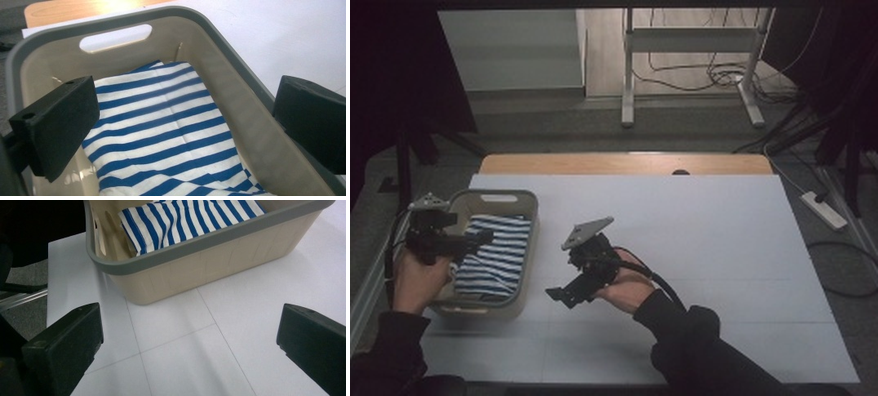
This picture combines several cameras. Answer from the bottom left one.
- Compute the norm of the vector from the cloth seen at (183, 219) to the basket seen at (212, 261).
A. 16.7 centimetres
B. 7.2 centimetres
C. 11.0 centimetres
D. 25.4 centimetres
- C
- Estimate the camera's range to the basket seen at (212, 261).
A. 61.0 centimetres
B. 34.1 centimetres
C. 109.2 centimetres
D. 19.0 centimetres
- D
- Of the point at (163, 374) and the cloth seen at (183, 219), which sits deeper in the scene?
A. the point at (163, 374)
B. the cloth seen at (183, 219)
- B
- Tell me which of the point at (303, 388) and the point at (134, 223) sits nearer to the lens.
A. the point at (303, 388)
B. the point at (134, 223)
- A
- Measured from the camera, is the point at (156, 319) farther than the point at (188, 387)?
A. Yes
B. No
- A
